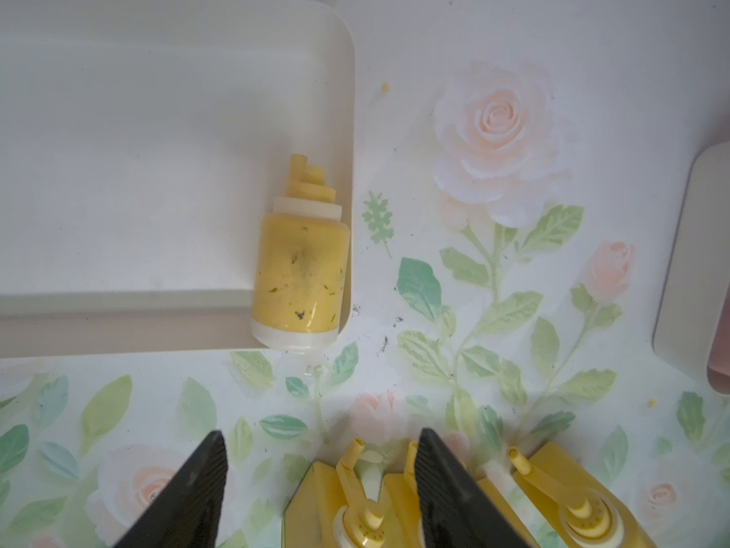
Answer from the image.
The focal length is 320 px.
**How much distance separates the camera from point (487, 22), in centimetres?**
Roughly 23.9 centimetres

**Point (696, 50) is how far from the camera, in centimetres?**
Roughly 28.0 centimetres

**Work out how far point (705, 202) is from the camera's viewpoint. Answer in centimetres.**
Roughly 28.3 centimetres

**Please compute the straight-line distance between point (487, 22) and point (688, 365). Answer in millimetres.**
Roughly 291 millimetres

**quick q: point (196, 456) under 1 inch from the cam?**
Nope

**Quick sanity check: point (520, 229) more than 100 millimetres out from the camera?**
Yep

